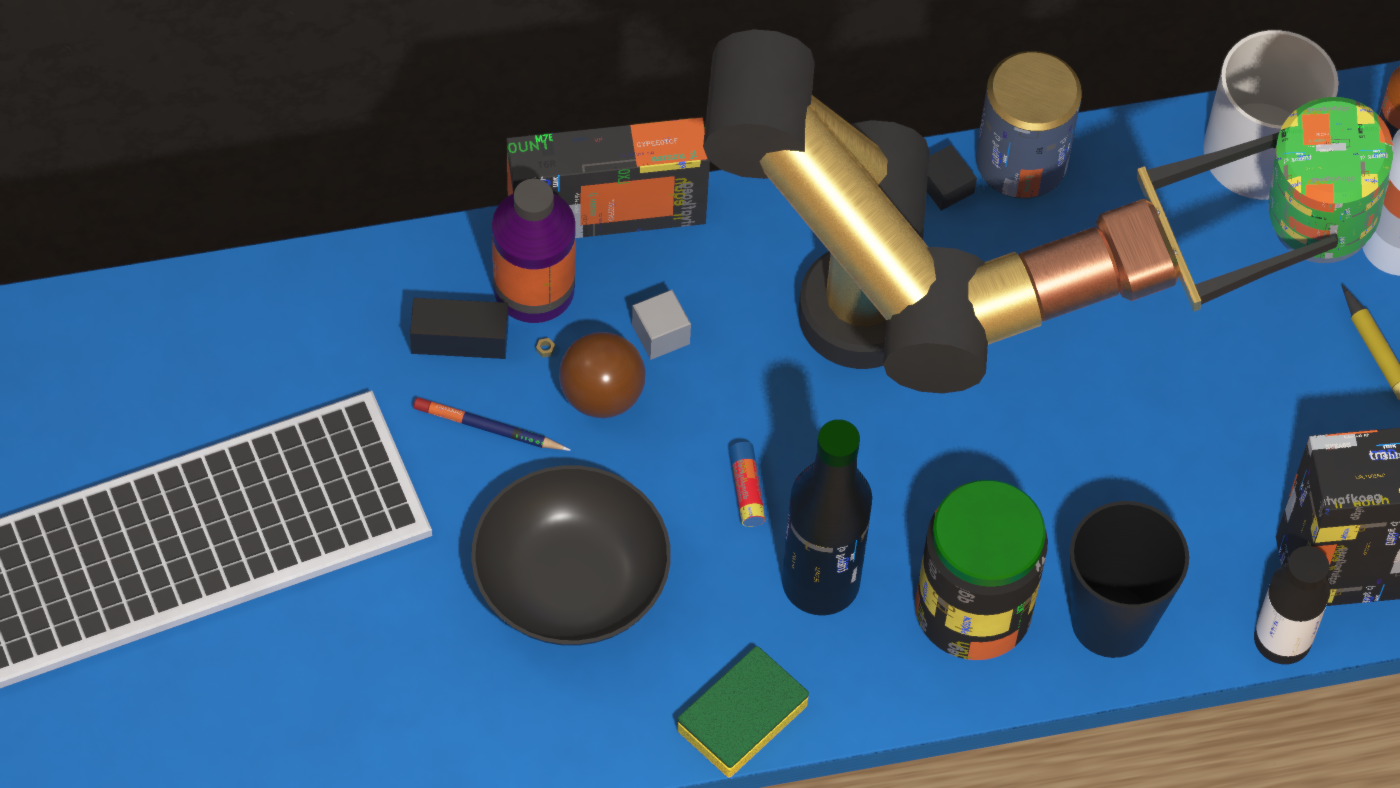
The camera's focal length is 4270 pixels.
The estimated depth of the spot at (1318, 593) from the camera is 3.14 meters.
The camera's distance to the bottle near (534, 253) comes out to 3.26 meters.
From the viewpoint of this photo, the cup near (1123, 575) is 3.24 meters away.
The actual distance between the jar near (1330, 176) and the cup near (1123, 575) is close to 0.36 meters.
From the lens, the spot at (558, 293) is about 3.32 meters away.
